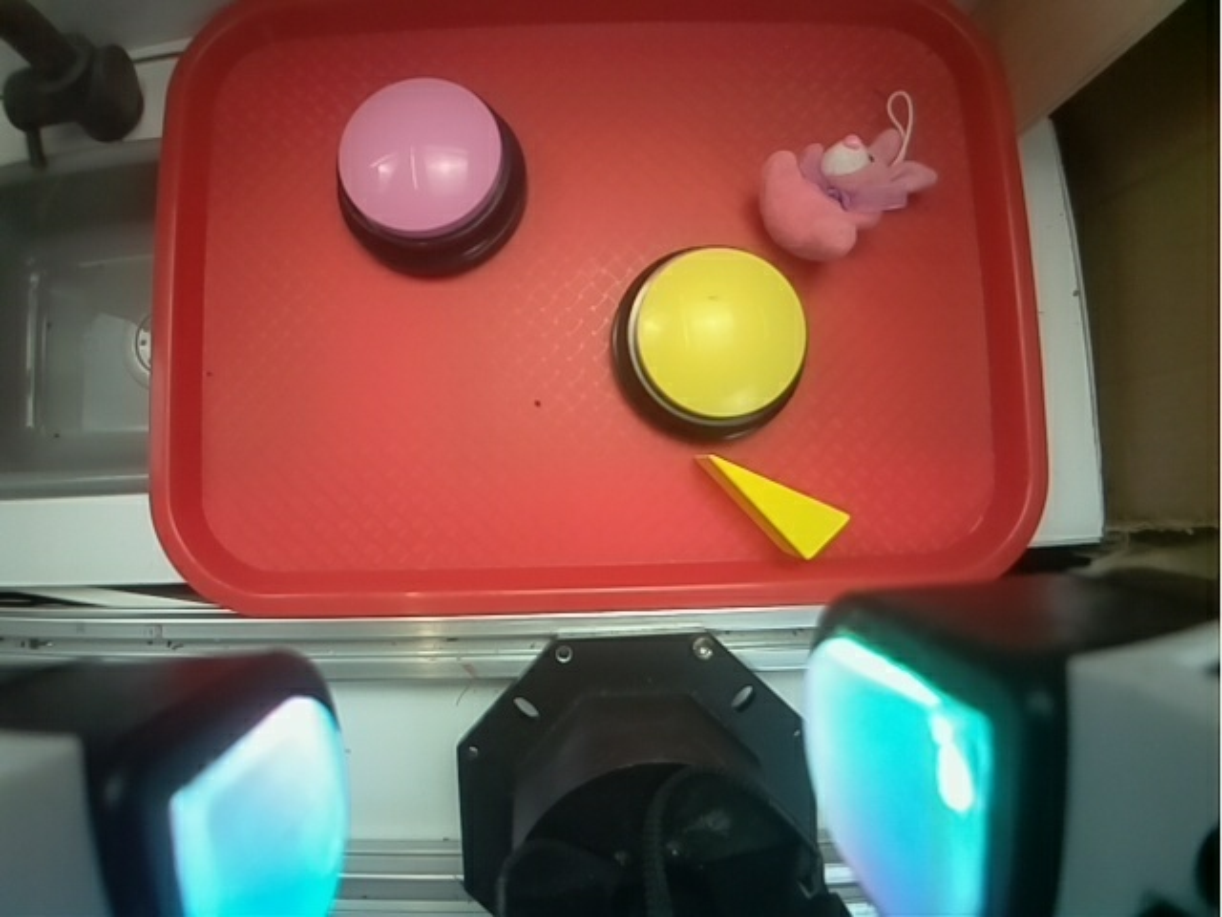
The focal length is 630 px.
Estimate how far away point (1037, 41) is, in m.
0.265
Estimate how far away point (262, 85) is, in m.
0.293
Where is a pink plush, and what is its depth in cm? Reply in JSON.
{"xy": [818, 201], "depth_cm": 27.0}
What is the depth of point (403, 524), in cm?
28.4
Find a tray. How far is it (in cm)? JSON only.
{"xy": [573, 535], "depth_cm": 28.6}
